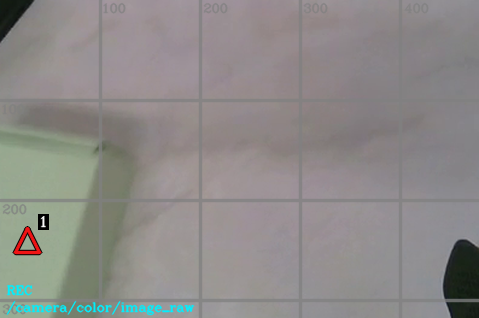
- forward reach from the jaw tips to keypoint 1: 12 centimeters
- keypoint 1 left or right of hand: left
